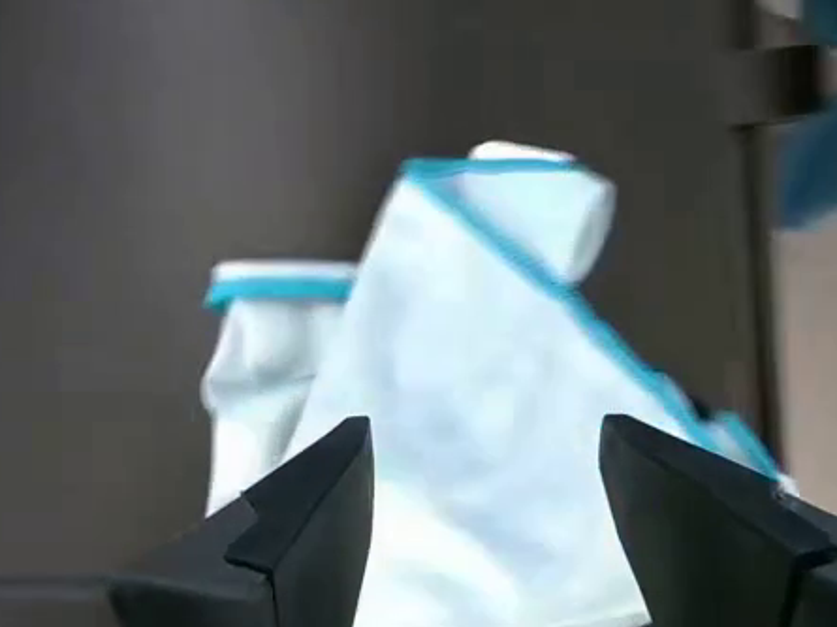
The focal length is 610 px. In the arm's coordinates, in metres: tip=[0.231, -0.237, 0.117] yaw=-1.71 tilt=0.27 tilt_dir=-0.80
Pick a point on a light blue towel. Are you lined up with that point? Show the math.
Light blue towel: pixel (478, 434)
Spot straight below the gripper: (417, 372)
Offset right in the picture ≈ 0.019 m
Offset up in the picture ≈ -0.020 m
Picture right, in the arm's axes = (cos(yaw), sin(yaw)) = (cos(-1.71), sin(-1.71)) = (-0.139, -0.990)
Picture up, in the arm's axes = (-sin(yaw), cos(yaw)) = (0.990, -0.139)
Move = offset right × picture right + offset up × picture up = 0.019 × (-0.139, -0.990) + (-0.020) × (0.990, -0.139) = (-0.022, -0.016) m
Target = tip + move = (0.231, -0.237) + (-0.022, -0.016) = (0.209, -0.253) m
Length of the move = √((-0.022)² + (-0.016)²) = 0.027 m
Lined up (within 0.02 m)? 0.027 ≥ 0.02, so no
